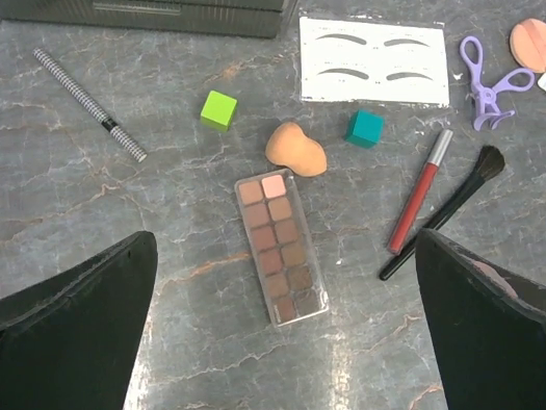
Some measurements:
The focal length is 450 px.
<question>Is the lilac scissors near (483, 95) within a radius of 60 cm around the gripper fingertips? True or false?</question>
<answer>true</answer>
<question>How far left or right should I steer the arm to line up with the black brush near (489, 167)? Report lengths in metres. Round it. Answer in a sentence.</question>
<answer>To be in line with the black brush near (489, 167), the fingertips should slide 0.20 m to the right.</answer>
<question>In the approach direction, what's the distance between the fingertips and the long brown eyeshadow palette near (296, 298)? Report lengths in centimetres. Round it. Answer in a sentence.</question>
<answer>Along the tool axis, the long brown eyeshadow palette near (296, 298) sits beyond the tool tip by 9 cm.</answer>
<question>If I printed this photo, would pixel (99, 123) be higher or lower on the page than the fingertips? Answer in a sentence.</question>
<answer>In the photo, pixel (99, 123) appears higher than the fingertips.</answer>
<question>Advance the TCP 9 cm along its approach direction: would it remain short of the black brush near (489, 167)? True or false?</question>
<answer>true</answer>
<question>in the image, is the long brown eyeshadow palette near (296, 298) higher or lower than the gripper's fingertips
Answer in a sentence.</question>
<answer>In the image, the long brown eyeshadow palette near (296, 298) appears lower than the gripper's fingertips.</answer>
